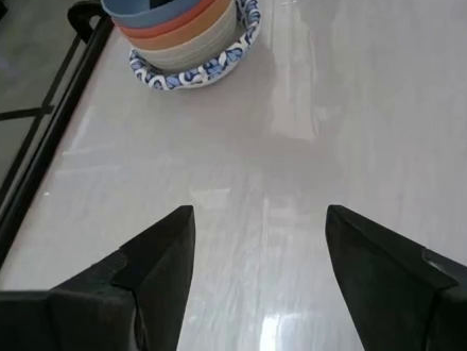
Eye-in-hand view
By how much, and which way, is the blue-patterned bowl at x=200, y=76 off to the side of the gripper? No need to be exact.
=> 5 cm left.
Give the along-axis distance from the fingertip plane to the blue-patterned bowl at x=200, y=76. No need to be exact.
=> 38 cm.
